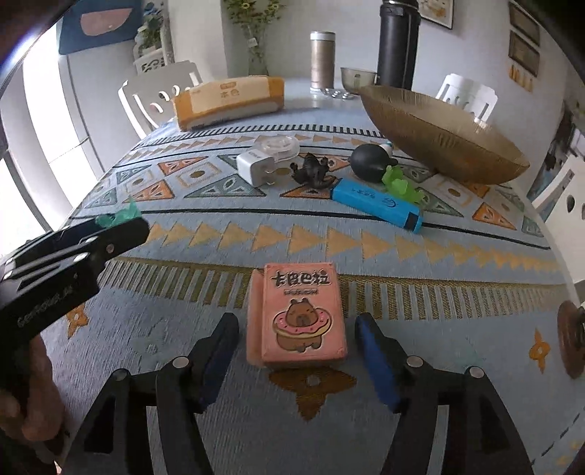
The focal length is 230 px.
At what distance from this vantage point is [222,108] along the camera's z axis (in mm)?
304

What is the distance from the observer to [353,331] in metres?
0.12

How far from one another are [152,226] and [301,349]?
0.17 m

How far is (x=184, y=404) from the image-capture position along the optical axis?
2.05 inches

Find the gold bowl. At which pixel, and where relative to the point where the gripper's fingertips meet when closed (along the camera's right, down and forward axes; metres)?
[445,143], offset (0.140, -0.145, 0.025)

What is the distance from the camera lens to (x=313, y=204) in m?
0.18

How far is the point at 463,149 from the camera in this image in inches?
5.82

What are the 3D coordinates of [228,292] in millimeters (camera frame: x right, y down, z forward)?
(-41, 20, 136)

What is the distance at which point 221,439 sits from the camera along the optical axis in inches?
3.28

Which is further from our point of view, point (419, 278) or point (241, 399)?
point (419, 278)

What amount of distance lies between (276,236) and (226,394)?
11.1 centimetres

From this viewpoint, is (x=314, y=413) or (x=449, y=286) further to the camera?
(x=449, y=286)

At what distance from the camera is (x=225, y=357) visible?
0.300 ft

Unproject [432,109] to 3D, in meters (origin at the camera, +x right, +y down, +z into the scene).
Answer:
(0.250, -0.272, 0.284)

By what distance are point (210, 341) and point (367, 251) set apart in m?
0.12

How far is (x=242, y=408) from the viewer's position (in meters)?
0.10

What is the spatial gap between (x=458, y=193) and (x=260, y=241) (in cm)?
22.6

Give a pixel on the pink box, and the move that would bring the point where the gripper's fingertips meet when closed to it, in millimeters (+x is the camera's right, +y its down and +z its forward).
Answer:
(298, 314), offset (1, -10, -23)

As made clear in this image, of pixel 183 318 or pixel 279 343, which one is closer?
pixel 279 343
